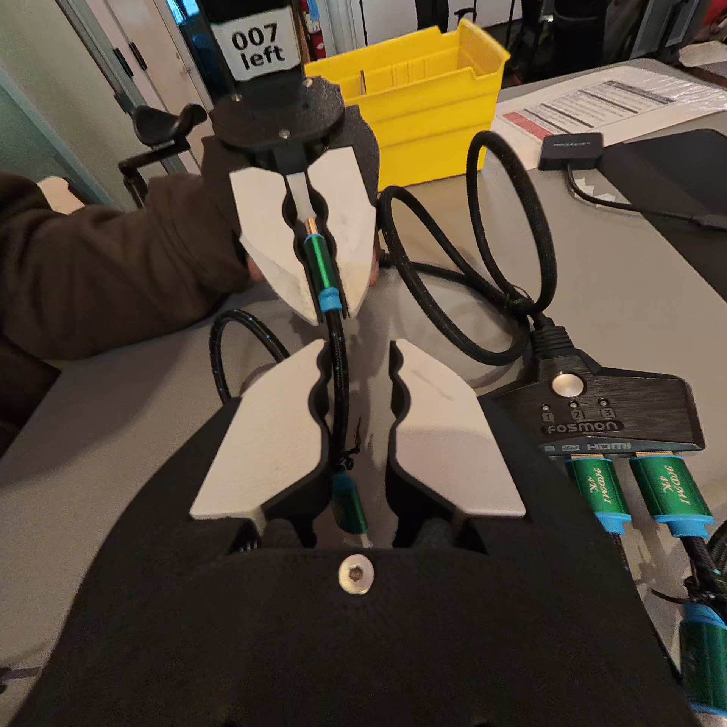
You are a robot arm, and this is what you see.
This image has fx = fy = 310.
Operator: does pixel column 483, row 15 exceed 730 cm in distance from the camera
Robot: no
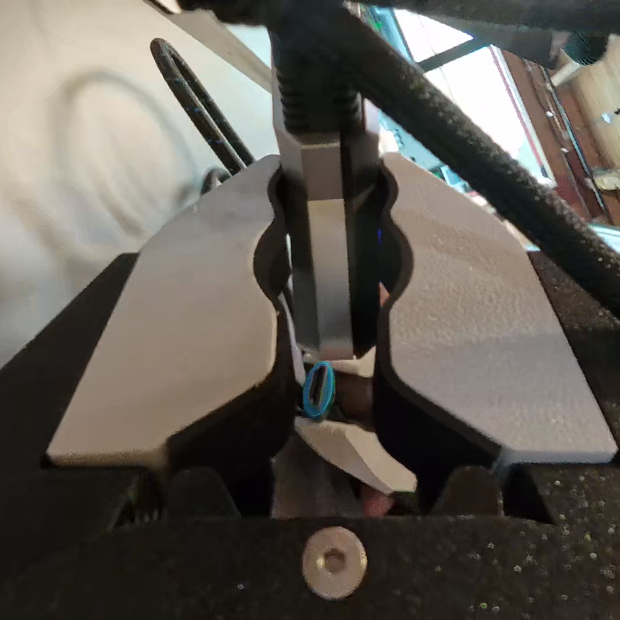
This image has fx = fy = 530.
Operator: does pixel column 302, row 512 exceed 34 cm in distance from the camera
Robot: no
